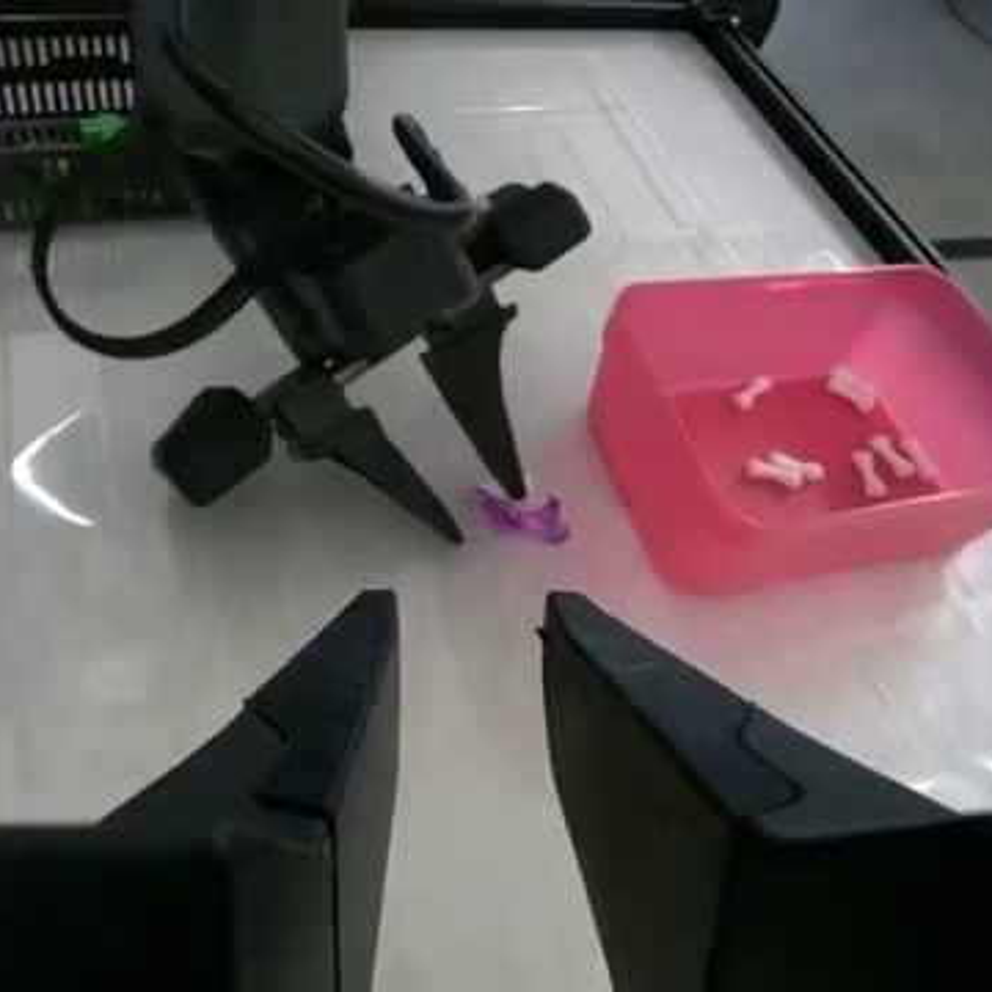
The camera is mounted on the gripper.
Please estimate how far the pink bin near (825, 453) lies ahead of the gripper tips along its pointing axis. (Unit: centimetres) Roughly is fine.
That'd be 32 cm.

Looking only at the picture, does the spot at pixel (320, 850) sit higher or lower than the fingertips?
In the picture, the spot at pixel (320, 850) appears lower than the fingertips.

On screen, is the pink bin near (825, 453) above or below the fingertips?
The pink bin near (825, 453) appears above the fingertips in the 2D image.

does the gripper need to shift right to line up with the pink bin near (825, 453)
Yes

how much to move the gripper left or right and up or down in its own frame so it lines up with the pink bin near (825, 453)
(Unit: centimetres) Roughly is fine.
Move 19 cm to the right and 8 cm down.

